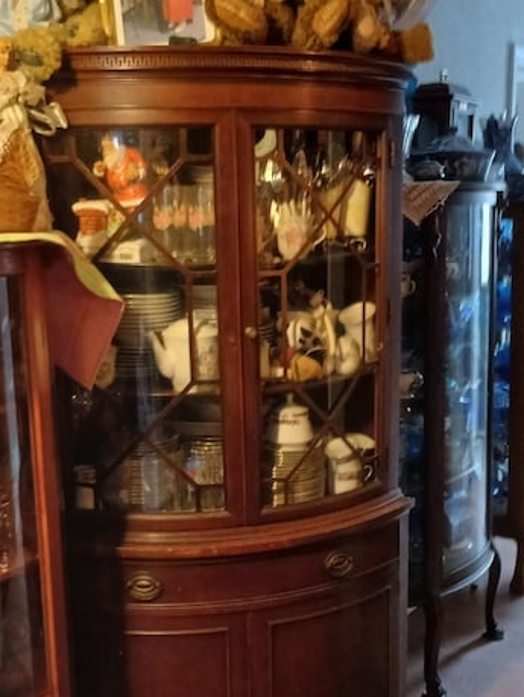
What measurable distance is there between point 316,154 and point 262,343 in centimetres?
41

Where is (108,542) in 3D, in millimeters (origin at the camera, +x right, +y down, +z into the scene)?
(-323, 410, 2168)

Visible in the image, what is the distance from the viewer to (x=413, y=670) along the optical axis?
125 inches

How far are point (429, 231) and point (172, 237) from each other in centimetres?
97

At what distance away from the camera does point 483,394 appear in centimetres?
333

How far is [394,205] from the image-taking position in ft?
7.62

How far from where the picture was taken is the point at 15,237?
5.66 feet

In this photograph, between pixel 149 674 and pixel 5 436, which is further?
pixel 149 674

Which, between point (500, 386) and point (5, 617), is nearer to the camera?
point (5, 617)

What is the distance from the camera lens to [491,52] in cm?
414

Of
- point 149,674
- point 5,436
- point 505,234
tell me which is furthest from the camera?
point 505,234

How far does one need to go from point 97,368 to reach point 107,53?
0.60 metres

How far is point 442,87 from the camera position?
3.22m

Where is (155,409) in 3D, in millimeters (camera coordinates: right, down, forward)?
(-222, 128, 2173)

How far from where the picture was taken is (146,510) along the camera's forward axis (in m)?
2.19

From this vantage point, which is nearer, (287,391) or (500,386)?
(287,391)

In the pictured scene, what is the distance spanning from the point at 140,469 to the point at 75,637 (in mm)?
393

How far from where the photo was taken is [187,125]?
2054 millimetres

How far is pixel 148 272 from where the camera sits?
6.99 ft

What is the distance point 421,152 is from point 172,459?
1301 millimetres

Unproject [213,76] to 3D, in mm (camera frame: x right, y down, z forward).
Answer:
(-92, -518, 2029)

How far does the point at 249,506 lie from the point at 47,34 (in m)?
1.01

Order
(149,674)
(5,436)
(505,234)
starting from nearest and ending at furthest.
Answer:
(5,436), (149,674), (505,234)
